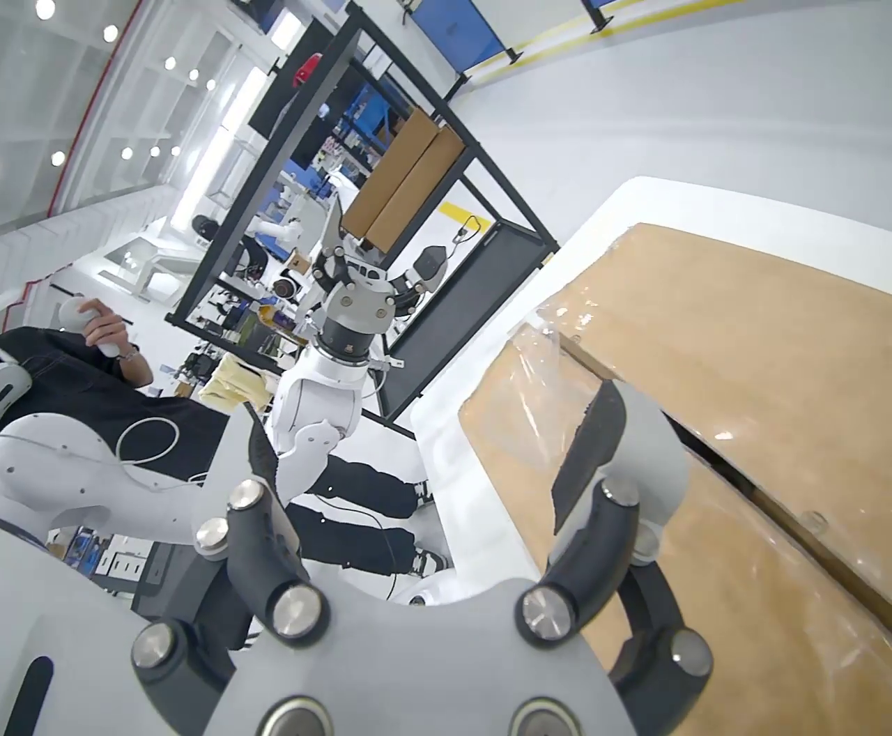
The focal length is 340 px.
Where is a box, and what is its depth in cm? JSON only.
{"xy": [447, 146], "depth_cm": 76.7}
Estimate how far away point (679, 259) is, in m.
0.243
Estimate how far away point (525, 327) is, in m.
0.330
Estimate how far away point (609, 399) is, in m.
0.089
